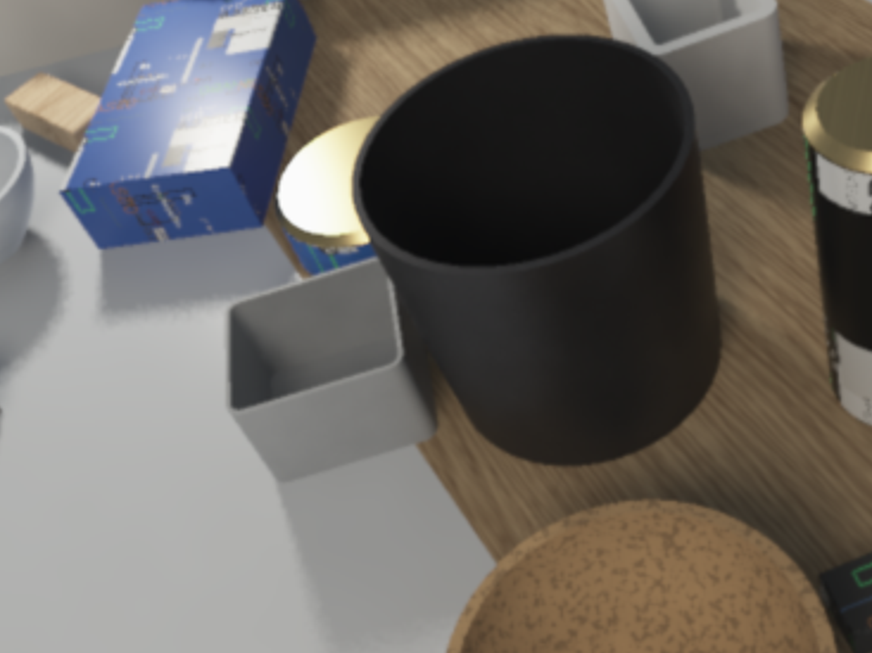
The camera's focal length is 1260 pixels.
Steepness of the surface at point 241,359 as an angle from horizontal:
89 degrees
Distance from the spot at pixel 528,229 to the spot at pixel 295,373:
5 inches
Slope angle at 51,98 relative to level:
0 degrees
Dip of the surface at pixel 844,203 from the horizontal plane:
90 degrees
